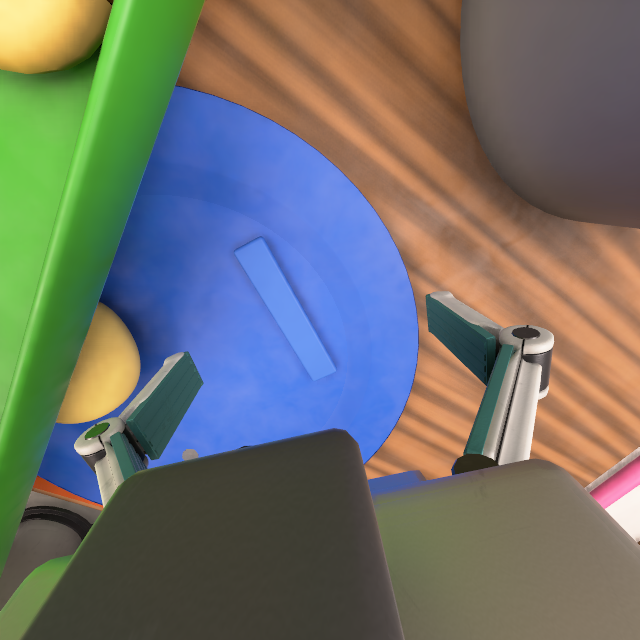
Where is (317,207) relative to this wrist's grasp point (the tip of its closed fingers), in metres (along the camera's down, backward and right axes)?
(-0.119, -0.094, 0.004)

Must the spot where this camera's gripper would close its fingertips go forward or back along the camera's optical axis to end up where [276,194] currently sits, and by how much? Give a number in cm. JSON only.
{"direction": "forward", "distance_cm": 8.8}

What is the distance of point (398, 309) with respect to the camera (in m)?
0.31

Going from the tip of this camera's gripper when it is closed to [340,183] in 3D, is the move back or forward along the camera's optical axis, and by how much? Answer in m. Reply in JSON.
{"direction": "forward", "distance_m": 0.085}

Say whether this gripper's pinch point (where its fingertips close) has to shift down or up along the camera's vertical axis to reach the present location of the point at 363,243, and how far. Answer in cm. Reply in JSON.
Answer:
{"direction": "up", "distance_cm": 8.9}

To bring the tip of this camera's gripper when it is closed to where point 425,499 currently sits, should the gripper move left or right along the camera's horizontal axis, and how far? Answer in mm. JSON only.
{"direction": "right", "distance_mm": 23}

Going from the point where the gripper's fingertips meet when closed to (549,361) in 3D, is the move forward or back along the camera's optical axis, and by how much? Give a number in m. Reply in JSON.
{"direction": "back", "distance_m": 0.069}

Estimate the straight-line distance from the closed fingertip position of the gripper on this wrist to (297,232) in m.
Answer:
0.15

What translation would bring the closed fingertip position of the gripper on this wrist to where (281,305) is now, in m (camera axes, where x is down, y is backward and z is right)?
(-0.028, -0.133, -0.035)

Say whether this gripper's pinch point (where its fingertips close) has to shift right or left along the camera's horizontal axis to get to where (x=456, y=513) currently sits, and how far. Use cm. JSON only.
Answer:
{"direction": "right", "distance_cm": 2.7}

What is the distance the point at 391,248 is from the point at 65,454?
482 mm

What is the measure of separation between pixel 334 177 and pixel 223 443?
35.9cm

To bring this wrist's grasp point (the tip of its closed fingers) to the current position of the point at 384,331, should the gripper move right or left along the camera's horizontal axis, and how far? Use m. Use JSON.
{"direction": "right", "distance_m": 0.080}

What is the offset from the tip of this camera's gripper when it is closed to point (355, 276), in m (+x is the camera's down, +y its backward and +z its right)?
(-0.058, -0.123, 0.044)

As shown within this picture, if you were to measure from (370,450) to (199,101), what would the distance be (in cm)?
42.8

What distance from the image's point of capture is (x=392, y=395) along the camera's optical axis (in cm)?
35.6

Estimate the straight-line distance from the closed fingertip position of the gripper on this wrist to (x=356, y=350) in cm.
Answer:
17.3

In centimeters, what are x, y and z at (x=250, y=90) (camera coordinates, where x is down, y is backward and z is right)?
(-19.7, -24.1, -6.0)

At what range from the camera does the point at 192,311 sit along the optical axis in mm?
311

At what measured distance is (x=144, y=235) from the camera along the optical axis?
27.8 cm
